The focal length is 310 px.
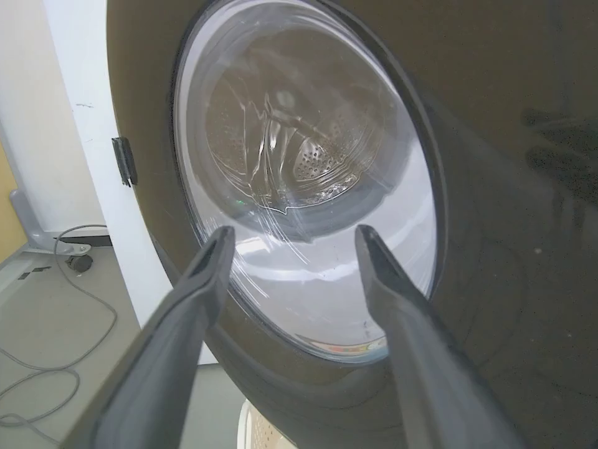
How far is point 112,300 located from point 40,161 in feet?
1.59

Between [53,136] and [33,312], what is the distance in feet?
1.64

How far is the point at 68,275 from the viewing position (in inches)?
36.66

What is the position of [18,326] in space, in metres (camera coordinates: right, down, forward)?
(-0.720, 0.263, 0.762)

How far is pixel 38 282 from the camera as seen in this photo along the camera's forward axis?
0.91 m

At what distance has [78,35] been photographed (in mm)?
337

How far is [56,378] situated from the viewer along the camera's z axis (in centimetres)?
63.6

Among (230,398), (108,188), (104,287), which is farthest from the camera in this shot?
(104,287)

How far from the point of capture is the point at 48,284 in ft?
2.96

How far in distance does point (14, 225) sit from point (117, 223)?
731mm

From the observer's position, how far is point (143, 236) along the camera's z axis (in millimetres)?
473

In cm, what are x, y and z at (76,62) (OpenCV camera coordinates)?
(-26.6, -19.3, 34.8)

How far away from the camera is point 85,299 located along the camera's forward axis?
0.85 meters

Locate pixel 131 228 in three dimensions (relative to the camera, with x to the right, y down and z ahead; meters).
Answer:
(-0.255, 0.006, 0.463)

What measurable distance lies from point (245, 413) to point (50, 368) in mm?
534

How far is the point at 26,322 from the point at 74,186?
41.5cm

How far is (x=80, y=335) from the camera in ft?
2.42

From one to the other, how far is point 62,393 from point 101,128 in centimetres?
56.3

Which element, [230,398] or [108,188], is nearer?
[108,188]

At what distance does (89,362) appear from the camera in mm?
673

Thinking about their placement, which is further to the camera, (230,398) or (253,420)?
(230,398)

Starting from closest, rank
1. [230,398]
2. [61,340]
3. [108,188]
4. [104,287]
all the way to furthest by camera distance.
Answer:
[108,188]
[230,398]
[61,340]
[104,287]

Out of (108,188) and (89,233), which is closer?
(108,188)
